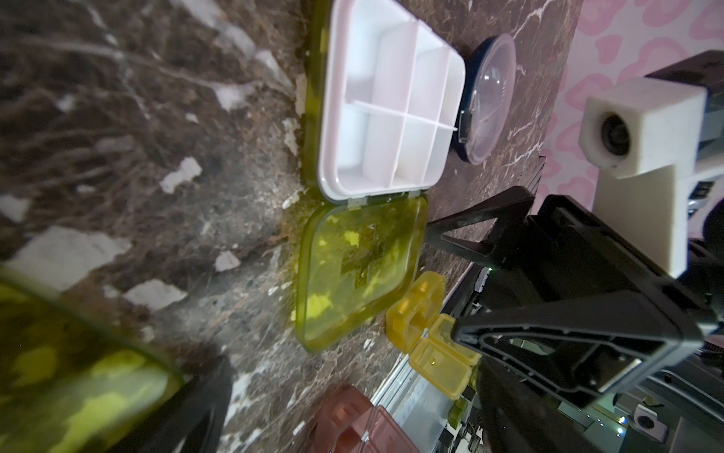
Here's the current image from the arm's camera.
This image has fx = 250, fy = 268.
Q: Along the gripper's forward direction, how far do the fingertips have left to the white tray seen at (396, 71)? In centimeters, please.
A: That'd be 5.0 cm.
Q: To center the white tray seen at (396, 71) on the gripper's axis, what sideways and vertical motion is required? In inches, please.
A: You'd move 0.7 in right and 3.7 in up.
